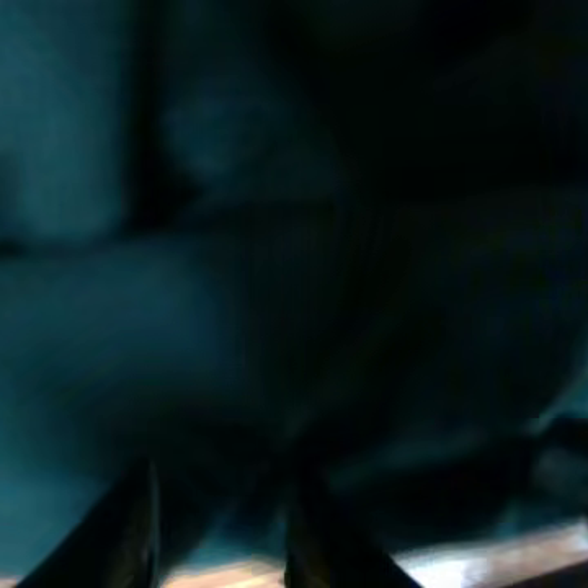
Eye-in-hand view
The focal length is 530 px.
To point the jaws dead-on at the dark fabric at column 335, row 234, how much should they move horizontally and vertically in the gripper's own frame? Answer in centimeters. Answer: Right by 2.5 centimeters and up by 3.2 centimeters
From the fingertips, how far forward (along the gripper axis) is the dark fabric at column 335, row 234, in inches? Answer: ~1.6 inches
